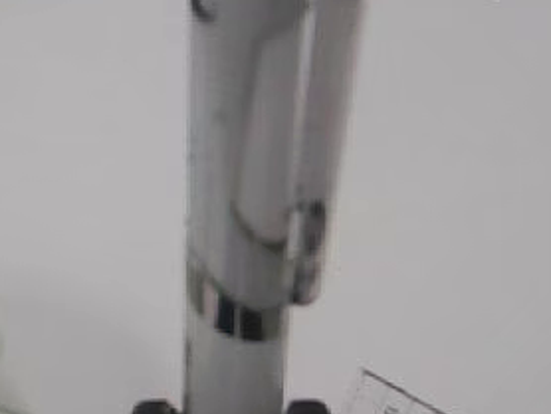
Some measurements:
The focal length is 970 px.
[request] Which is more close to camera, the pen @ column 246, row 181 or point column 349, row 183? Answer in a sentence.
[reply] Weighing the pen @ column 246, row 181 against point column 349, row 183 for camera distance, the nearer is the pen @ column 246, row 181.
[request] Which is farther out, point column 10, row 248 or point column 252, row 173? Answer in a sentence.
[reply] Comparing point column 252, row 173 and point column 10, row 248, the more distant object is point column 10, row 248.
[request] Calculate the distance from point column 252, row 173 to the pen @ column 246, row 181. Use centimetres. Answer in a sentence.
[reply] The actual distance between point column 252, row 173 and the pen @ column 246, row 181 is close to 0.1 cm.
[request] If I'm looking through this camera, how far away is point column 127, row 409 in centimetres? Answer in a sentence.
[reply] Point column 127, row 409 has a depth from the camera of 36.7 cm.
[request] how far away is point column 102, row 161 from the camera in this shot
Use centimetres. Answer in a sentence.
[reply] The range from the camera to point column 102, row 161 is 50.5 cm.
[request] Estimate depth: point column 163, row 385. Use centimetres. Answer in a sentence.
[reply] Point column 163, row 385 lies at roughly 37.7 cm from the camera.
